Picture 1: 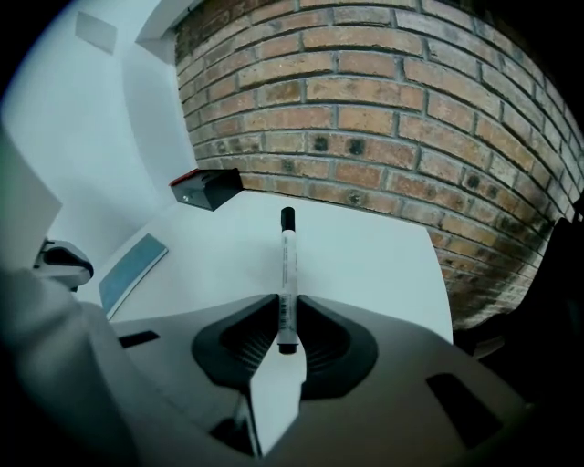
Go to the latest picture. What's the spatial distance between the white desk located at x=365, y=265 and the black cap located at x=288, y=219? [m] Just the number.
0.158
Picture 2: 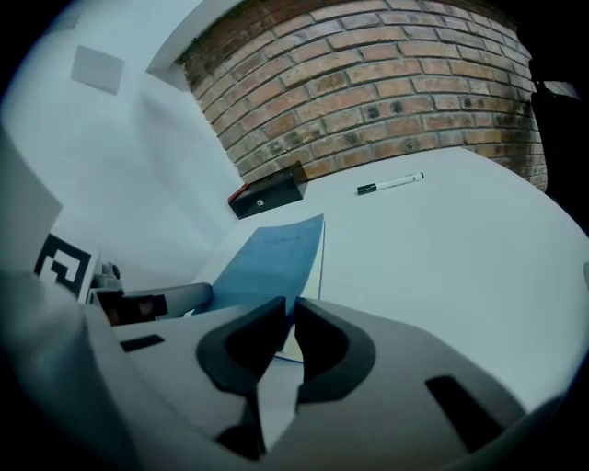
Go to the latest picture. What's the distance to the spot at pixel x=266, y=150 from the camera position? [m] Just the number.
0.436
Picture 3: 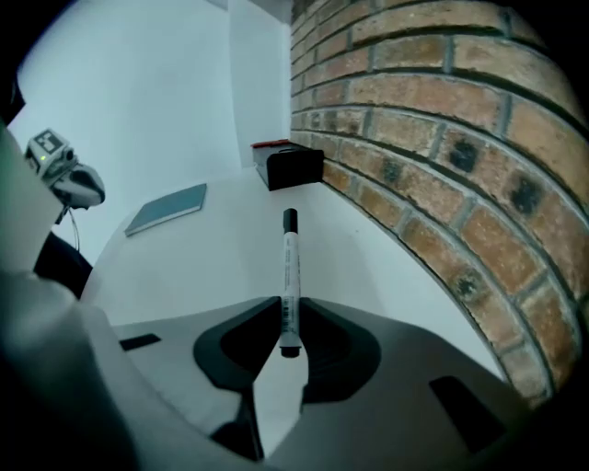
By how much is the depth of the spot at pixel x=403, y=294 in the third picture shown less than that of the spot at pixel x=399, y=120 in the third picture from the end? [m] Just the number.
0.051
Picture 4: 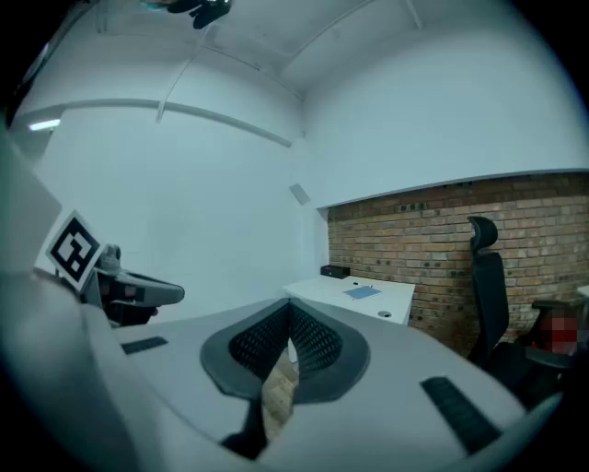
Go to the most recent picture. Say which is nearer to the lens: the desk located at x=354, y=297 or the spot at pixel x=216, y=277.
desk located at x=354, y=297
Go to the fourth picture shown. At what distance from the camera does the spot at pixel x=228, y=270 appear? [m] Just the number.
0.939
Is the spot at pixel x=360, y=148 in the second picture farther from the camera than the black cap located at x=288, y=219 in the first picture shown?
Yes
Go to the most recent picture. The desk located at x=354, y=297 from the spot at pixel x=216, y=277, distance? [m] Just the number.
0.921
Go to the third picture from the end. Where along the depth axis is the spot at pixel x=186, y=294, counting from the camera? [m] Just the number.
0.113
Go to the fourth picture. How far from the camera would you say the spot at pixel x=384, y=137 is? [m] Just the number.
0.807
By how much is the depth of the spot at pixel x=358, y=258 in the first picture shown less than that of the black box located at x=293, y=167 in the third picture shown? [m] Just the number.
0.080
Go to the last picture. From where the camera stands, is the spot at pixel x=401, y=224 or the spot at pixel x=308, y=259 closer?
spot at pixel x=401, y=224
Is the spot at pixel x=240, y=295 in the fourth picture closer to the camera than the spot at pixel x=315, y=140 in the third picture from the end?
No
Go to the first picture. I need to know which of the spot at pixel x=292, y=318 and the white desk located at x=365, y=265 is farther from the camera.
white desk located at x=365, y=265
